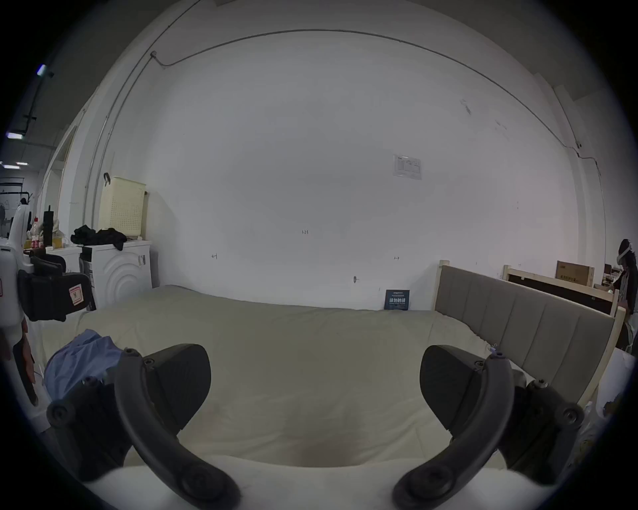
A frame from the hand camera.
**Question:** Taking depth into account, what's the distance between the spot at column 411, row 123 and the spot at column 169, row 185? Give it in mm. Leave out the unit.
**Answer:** 1982

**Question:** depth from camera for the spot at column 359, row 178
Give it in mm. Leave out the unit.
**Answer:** 1139

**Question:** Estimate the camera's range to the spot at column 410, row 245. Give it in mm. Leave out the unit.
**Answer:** 1162

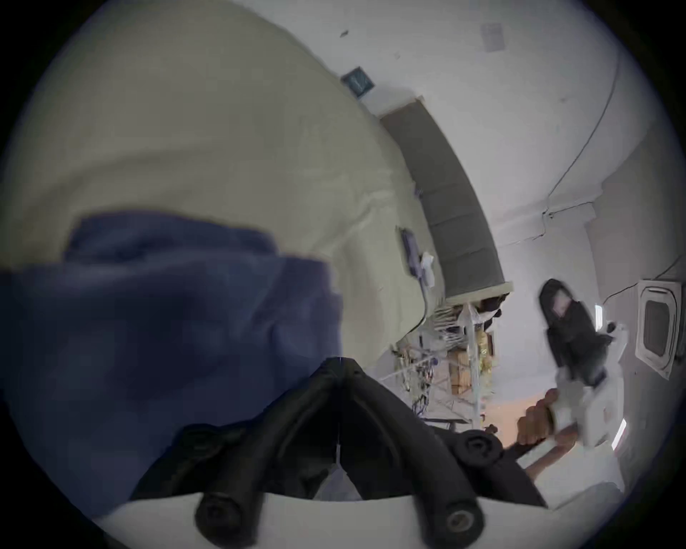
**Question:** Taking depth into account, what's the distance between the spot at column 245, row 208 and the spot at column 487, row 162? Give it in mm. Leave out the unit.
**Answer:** 2432

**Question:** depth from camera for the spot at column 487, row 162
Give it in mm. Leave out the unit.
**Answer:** 1570

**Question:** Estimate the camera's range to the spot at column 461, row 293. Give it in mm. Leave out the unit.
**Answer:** 777

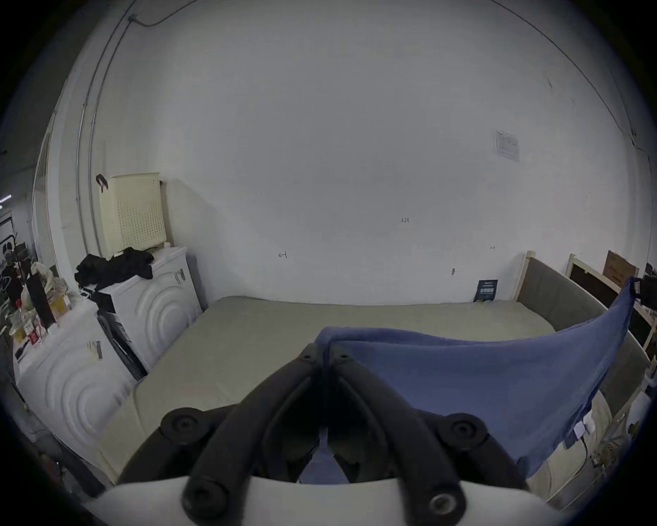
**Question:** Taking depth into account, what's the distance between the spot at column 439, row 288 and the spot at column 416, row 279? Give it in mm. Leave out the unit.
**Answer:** 169

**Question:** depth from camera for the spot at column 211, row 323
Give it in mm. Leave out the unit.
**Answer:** 870

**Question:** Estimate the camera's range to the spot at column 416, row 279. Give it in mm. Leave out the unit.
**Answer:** 1042

